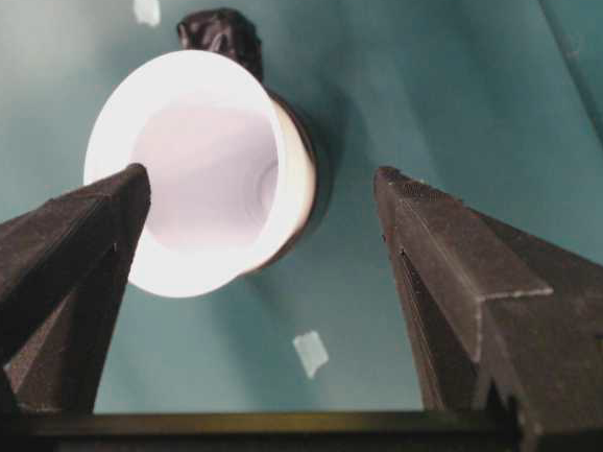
The small pale scrap seen at (310,348) is approximately 0.5 inches in width.
